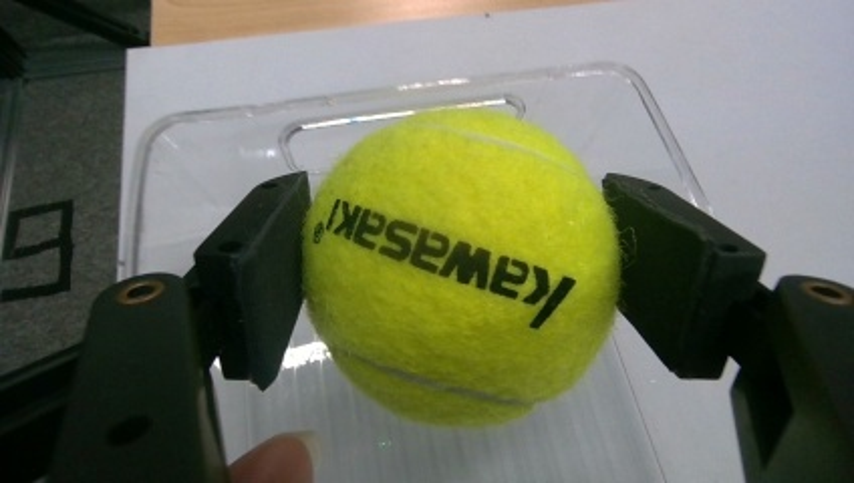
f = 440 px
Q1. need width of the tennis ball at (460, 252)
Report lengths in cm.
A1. The tennis ball at (460, 252): about 6.6 cm.

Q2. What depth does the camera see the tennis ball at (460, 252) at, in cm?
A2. I'd estimate 8.0 cm.

